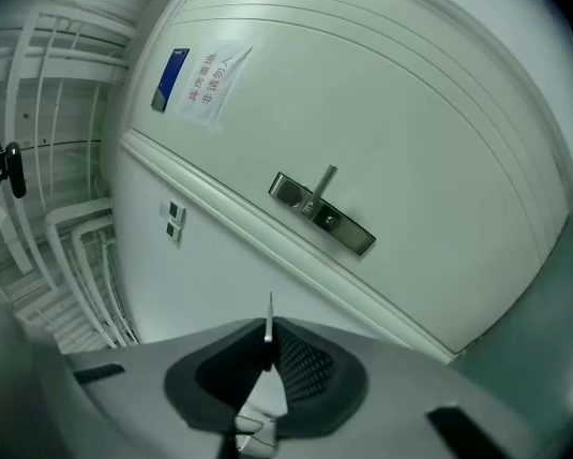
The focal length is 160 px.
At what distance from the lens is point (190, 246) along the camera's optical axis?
656 millimetres

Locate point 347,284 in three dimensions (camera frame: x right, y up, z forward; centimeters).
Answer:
(20.1, -17.7, 50.0)

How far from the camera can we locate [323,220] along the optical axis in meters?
0.461

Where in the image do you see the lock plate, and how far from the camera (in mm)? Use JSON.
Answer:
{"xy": [321, 216], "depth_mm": 459}

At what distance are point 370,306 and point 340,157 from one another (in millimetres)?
475

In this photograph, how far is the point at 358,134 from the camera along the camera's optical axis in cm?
37.8

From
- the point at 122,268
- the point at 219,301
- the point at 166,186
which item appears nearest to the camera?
the point at 166,186

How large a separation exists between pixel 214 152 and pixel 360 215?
1.633ft

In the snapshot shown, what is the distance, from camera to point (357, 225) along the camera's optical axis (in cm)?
44.1

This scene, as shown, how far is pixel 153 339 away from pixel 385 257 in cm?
258.9

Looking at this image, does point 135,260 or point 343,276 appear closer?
point 343,276

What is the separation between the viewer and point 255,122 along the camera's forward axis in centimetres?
43.3

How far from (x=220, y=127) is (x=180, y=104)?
0.234 meters

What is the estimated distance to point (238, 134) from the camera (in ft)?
1.496

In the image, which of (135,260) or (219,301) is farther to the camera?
(135,260)

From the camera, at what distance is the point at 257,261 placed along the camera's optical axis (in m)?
0.576

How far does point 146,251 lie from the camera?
80.0 centimetres

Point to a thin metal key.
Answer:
(269, 322)

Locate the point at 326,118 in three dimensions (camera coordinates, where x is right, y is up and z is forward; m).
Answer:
(0.108, 0.292, 0.386)
